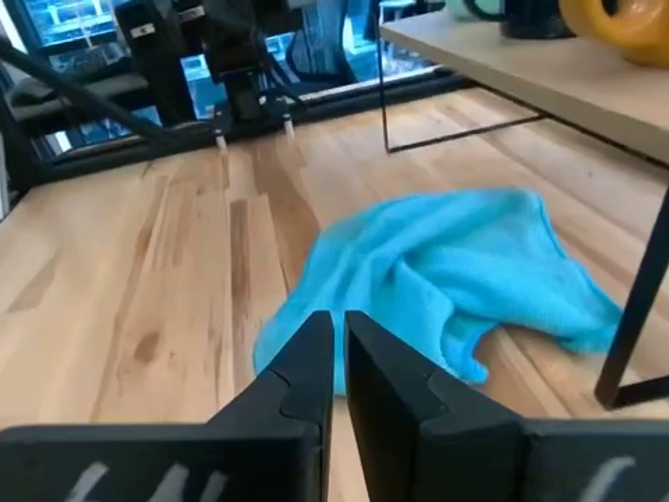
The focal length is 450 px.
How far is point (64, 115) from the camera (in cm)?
98.2
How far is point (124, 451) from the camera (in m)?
0.034
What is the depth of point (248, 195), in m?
0.536
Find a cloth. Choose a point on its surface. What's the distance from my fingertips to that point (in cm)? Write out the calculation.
Where the fingertips would meet: at (343, 330), depth ~ 10.9 cm
Cloth: at (456, 292), depth ~ 29.7 cm
Ahead = object depth - fingertip depth = 29.7 - 10.9 = 18.8 cm
Right of the fingertips ~ 9.2 cm
Down from the fingertips ~ 0.7 cm
Total distance = sqrt(ahead**2 + right**2 + down**2) = sqrt(18.8**2 + 9.2**2 + 0.7**2) = 20.9 cm
